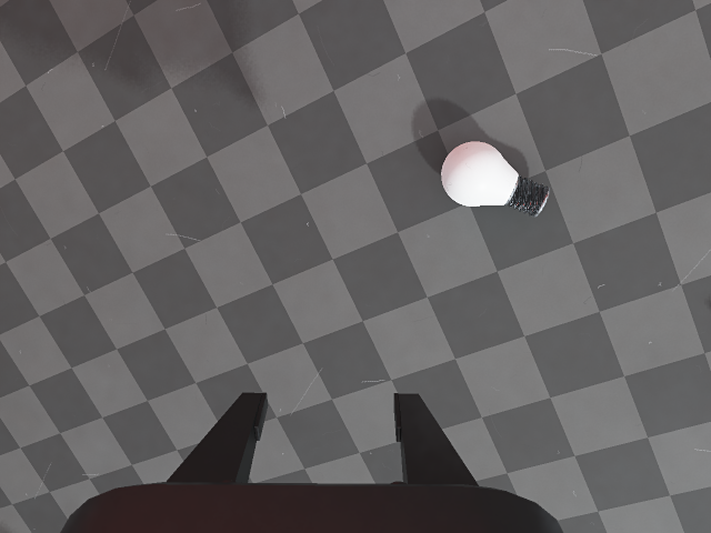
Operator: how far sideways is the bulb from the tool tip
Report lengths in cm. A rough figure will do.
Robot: 6 cm right
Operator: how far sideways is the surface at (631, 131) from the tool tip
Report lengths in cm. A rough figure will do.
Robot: 12 cm right
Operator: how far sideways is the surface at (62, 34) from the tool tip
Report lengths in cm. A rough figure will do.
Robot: 13 cm left
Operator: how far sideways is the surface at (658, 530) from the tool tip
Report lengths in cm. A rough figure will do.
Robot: 16 cm right
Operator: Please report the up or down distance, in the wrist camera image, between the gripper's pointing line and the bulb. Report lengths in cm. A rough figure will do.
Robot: 5 cm up
